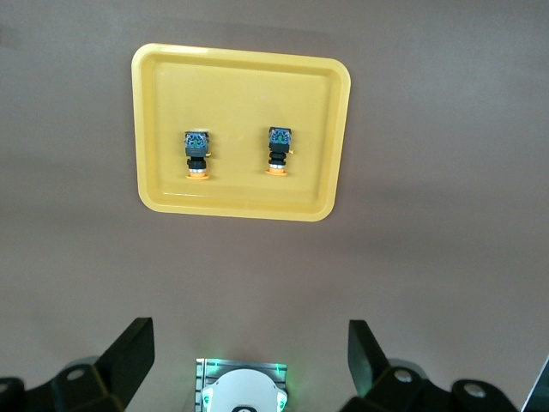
[INFO] distance from camera to pixel <431, 269>: 65.3 cm
[INFO] measured depth of pixel <356, 350>: 13.2 cm
[INFO] pixel <281, 332> distance from lens: 69.2 cm
[INFO] pixel <280, 345> range from camera: 70.4 cm
[INFO] pixel <401, 33> z distance from camera: 51.6 cm
[INFO] range to pixel <280, 191>: 59.5 cm
[INFO] pixel <155, 239> camera range: 61.8 cm
